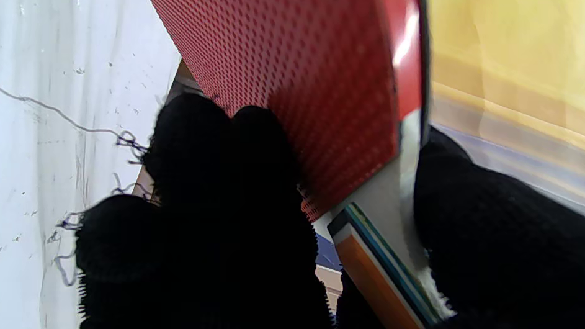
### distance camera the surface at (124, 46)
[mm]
338

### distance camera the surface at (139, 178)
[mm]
469

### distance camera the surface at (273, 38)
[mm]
86

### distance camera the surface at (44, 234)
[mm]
298

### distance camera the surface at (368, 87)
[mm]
67

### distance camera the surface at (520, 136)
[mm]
570

